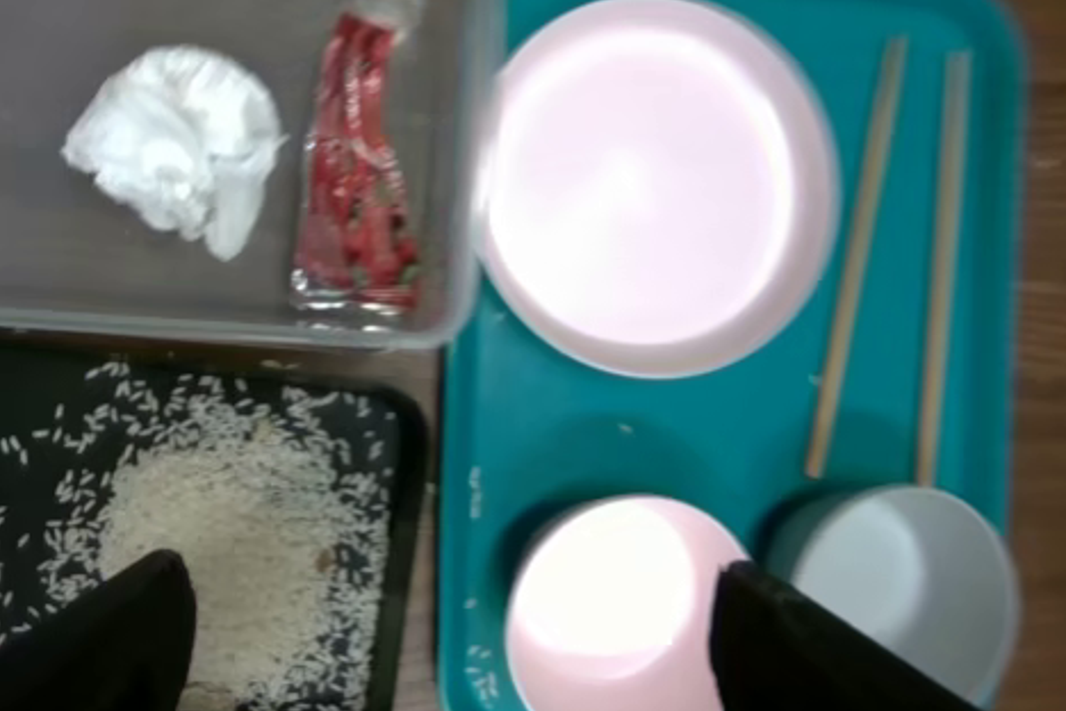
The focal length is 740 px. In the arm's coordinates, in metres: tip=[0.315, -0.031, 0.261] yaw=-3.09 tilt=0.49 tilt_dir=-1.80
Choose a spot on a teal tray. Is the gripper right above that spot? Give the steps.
Teal tray: at (568, 436)
Going straight down, the gripper lands at: (370, 402)
Gap right in the picture ≈ 0.098 m
Gap up in the picture ≈ -0.017 m
Picture right, in the arm's axes = (cos(yaw), sin(yaw)) = (cos(-3.09), sin(-3.09)) = (-0.999, -0.052)
Picture up, in the arm's axes = (-sin(yaw), cos(yaw)) = (0.052, -0.999)
Move = gap right × picture right + gap up × picture up = 0.098 × (-0.999, -0.052) + (-0.017) × (0.052, -0.999) = (-0.099, 0.012) m
Target = tip + move = (0.315, -0.031) + (-0.099, 0.012) = (0.216, -0.019) m
Length of the move = √((-0.099)² + 0.012²) = 0.100 m
Lined up (within 0.02 m)? 0.100 ≥ 0.02, so no
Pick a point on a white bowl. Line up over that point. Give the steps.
White bowl: at (659, 178)
Going straight down, the gripper lands at: (370, 402)
Gap right in the picture ≈ 0.142 m
Gap up in the picture ≈ 0.113 m
Picture right, in the arm's axes = (cos(yaw), sin(yaw)) = (cos(-3.09), sin(-3.09)) = (-0.999, -0.052)
Picture up, in the arm's axes = (-sin(yaw), cos(yaw)) = (0.052, -0.999)
Move = gap right × picture right + gap up × picture up = 0.142 × (-0.999, -0.052) + 0.113 × (0.052, -0.999) = (-0.136, -0.120) m
Target = tip + move = (0.315, -0.031) + (-0.136, -0.120) = (0.179, -0.151) m
Length of the move = √((-0.136)² + (-0.120)²) = 0.181 m
Lined up before moving (within 0.02 m)? 0.181 ≥ 0.02, so no
